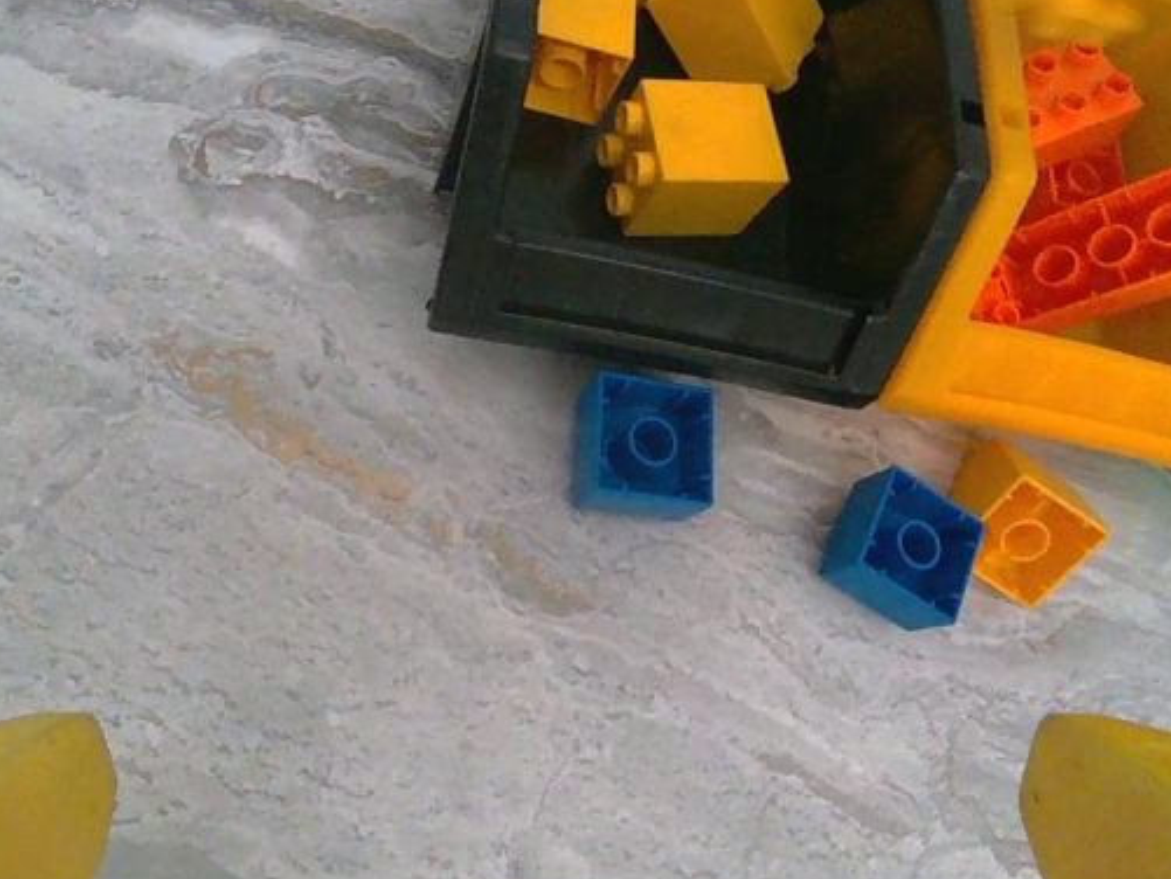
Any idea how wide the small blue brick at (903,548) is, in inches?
It measures about 1.4 in.
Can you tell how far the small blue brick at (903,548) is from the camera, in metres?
The small blue brick at (903,548) sits about 0.241 m away.
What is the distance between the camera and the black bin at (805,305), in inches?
Roughly 8.9 in from the viewpoint.
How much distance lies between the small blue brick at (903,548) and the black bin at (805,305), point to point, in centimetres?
Somewhere around 7.0 cm.
